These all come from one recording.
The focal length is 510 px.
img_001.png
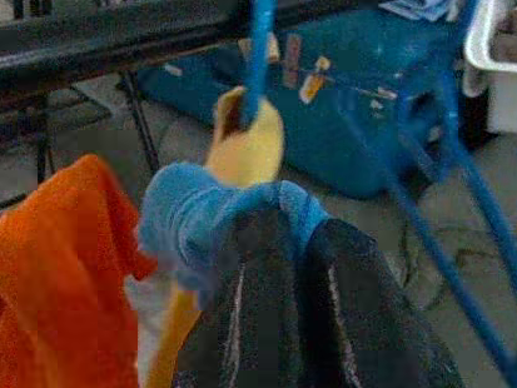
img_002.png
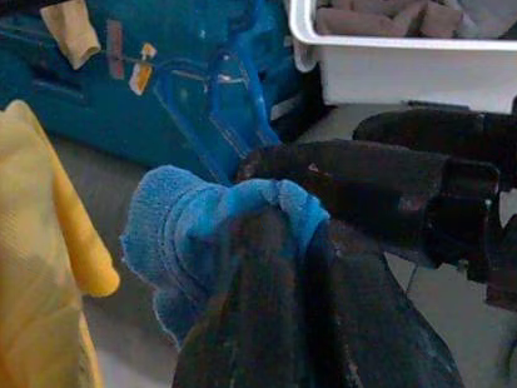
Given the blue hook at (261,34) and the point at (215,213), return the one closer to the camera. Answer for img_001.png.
point at (215,213)

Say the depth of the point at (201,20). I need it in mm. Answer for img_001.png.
160

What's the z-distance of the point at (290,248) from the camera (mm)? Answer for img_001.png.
82

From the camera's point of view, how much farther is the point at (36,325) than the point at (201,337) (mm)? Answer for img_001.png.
176

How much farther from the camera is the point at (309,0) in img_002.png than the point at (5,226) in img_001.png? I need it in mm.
426

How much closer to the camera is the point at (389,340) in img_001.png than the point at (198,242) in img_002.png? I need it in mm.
44

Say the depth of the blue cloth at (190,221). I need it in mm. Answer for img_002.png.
108

